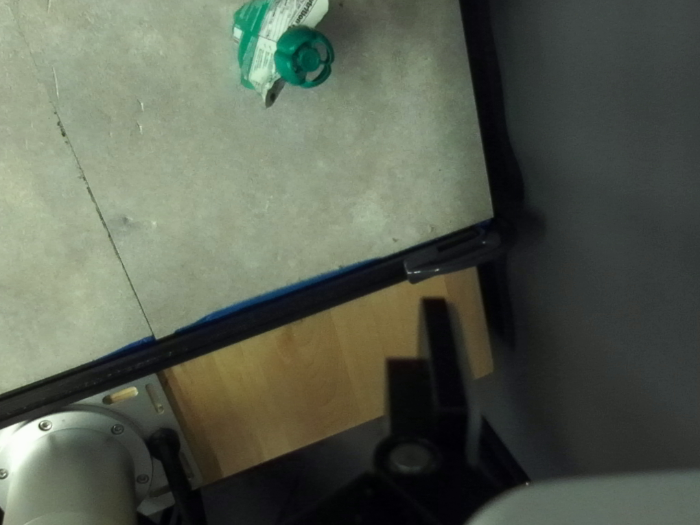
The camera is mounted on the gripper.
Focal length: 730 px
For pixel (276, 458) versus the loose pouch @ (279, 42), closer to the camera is the loose pouch @ (279, 42).
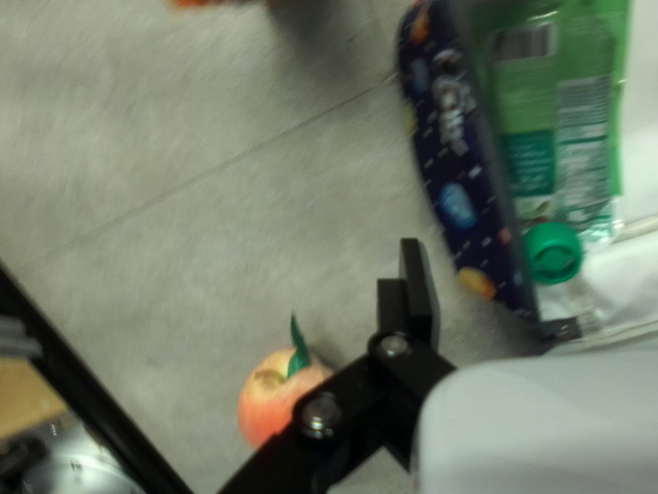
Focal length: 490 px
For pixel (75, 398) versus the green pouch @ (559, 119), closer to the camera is the green pouch @ (559, 119).
